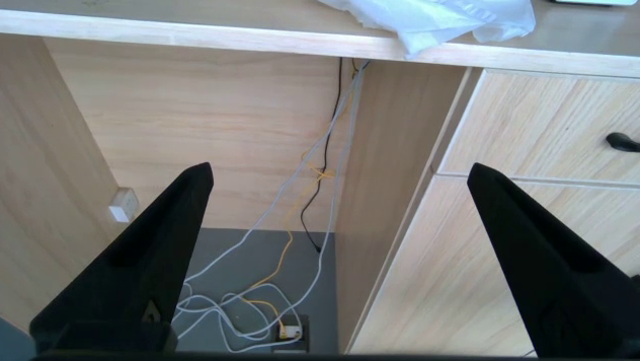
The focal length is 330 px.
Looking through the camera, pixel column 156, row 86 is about 873 millimetres away.
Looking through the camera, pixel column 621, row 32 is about 318 millimetres away.
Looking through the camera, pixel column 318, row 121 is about 940 millimetres away.
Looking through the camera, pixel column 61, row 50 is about 808 millimetres away.
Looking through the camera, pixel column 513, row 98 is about 305 millimetres away.
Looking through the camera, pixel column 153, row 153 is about 1031 millimetres away.
